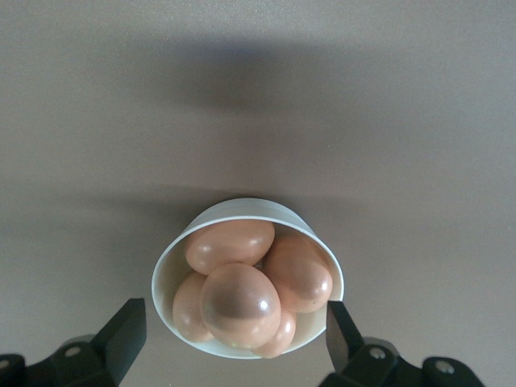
Using the gripper's own axes, the move from the fingertips to the bowl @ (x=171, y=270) is 4.7 cm to the left, 0.6 cm up and 4.1 cm forward.
The egg @ (x=240, y=308) has a depth from the camera of 16.7 cm.
